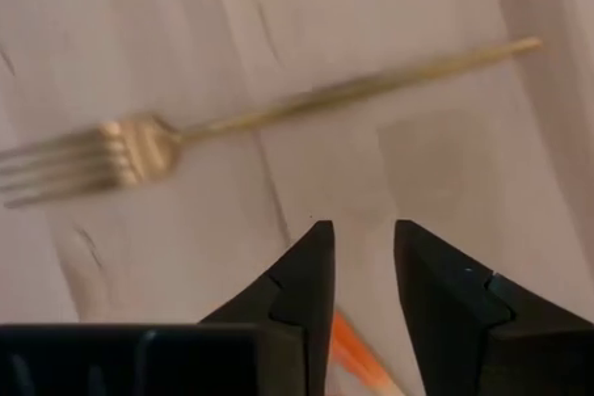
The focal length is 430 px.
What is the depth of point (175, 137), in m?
0.172
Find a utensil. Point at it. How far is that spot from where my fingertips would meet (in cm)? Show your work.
Where the fingertips would meet: at (370, 235), depth ≈ 10.9 cm
Utensil: at (121, 154), depth ≈ 17.0 cm
Forward = object depth − fingertip depth = 17.0 − 10.9 = 6.1 cm
Right of the fingertips ≈ -9.4 cm
Down from the fingertips ≈ -2.2 cm
Distance = √(forward² + right² + down²) = √(6.1² + (-9.4)² + (-2.2)²) = 11.4 cm
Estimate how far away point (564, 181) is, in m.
0.187
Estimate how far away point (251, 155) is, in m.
0.175
